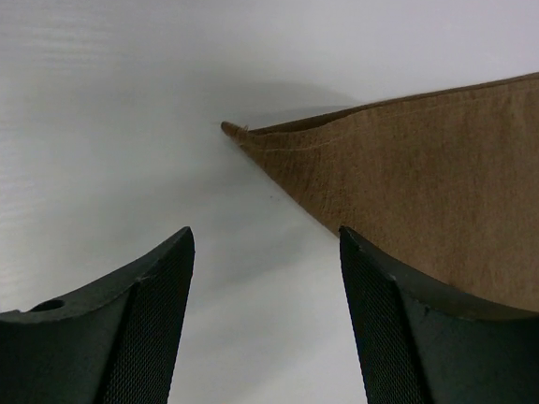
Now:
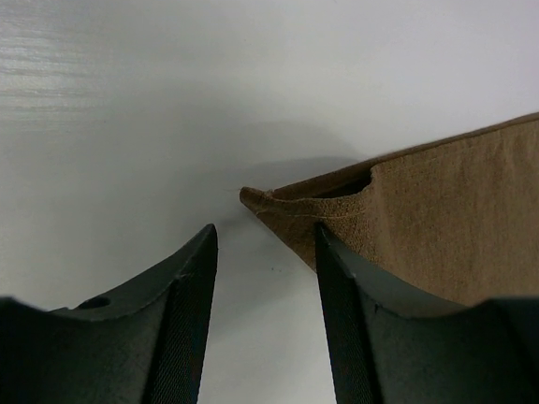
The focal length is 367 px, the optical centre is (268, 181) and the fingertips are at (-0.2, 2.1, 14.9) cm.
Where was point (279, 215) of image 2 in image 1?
[252, 150]
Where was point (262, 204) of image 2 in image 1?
[238, 137]
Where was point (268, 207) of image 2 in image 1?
[243, 140]
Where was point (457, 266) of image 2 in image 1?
[459, 215]
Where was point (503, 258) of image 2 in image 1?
[511, 213]
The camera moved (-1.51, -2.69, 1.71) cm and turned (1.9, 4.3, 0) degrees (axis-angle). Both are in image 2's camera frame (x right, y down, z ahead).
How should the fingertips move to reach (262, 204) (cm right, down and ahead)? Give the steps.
Same point in image 1: (238, 137)
Lens distortion: small
Without the rotation = (238, 137) rotated by (-1.9, -4.3, 0) degrees = (210, 149)
Parallax in y = 149 − 204 = -55 px
Pixels from centre = 149 − 181 = -32 px
Depth = (focal length × move down − pixels from centre × move ahead) ÷ parallax = (367 × (-2.69) − (-32) × 1.71) ÷ (-55) = (-987.23 − (-54.72)) ÷ (-55) = -932.51 ÷ (-55) = 17.0 cm
Right of the camera = (x − centre x) × depth ÷ focal length = (262 − 268) × 17.0 ÷ 367 = -0.3 cm
Down from the camera = (y − centre y) × depth ÷ focal length = (204 − 181) × 17.0 ÷ 367 = 1.1 cm
From the fingertips = (right, down, depth) − fingertips = (-0.3, 1.1, 17.0) − (-0.2, 2.1, 14.9) = (-0.1, -1.0, 2.1) cm
Between the fingers? no
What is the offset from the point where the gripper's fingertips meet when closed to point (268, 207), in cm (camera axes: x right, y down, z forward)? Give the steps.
Same point in image 1: (243, 140)
Lens distortion: small
Without the rotation = (243, 140) rotated by (-1.9, -4.3, 0) degrees = (215, 152)
Parallax in y = 152 − 207 = -55 px
Pixels from centre = 152 − 181 = -29 px
Depth = (focal length × move down − pixels from centre × move ahead) ÷ parallax = (367 × (-2.69) − (-29) × 1.71) ÷ (-55) = (-987.23 − (-49.59)) ÷ (-55) = -937.64 ÷ (-55) = 17.0 cm
Right of the camera = (x − centre x) × depth ÷ focal length = (268 − 268) × 17.0 ÷ 367 = 0.0 cm
Down from the camera = (y − centre y) × depth ÷ focal length = (207 − 181) × 17.0 ÷ 367 = 1.2 cm
From the fingertips = (right, down, depth) − fingertips = (0.0, 1.2, 17.0) − (-0.2, 2.1, 14.9) = (0.2, -0.9, 2.1) cm
Between the fingers? no
